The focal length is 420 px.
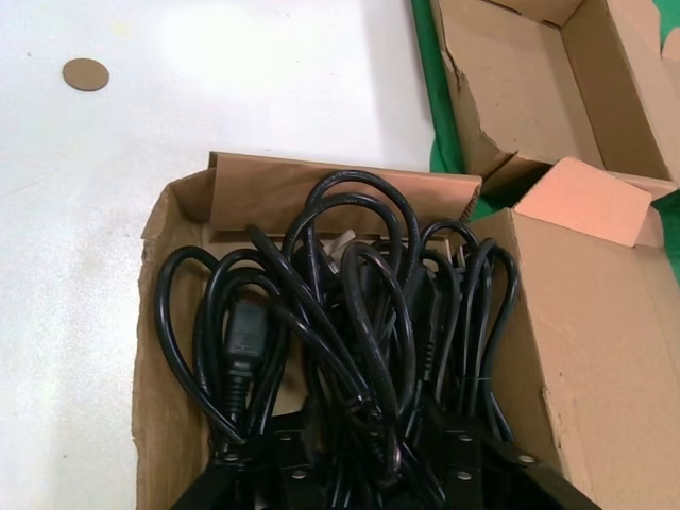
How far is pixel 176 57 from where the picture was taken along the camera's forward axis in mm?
294

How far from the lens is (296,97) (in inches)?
12.48

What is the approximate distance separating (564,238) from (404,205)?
14.7cm

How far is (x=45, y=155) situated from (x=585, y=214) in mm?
368

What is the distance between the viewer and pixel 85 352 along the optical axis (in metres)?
0.214

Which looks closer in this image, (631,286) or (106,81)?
(106,81)

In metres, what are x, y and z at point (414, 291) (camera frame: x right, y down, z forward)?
(0.041, 0.019, 0.236)

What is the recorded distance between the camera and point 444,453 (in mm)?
118

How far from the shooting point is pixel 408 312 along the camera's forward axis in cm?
21.0

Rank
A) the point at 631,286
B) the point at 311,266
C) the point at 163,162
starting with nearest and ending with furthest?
the point at 311,266, the point at 163,162, the point at 631,286

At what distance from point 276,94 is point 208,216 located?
0.402ft

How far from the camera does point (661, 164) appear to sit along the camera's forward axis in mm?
357

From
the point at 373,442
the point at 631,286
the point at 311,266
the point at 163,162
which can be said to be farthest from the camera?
the point at 631,286

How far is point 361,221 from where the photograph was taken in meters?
0.267

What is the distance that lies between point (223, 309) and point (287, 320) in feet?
0.141

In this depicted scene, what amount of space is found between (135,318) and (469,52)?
36.5 centimetres

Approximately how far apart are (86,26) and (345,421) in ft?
0.989

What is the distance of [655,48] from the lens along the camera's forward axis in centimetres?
48.6

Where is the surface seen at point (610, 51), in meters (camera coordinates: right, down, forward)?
(0.269, -0.207, 0.413)

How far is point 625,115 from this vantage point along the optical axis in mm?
394

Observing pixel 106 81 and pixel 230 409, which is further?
pixel 106 81

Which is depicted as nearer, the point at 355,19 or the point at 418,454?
the point at 418,454

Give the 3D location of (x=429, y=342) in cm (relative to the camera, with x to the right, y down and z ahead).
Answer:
(4.8, 4.7, 23.0)
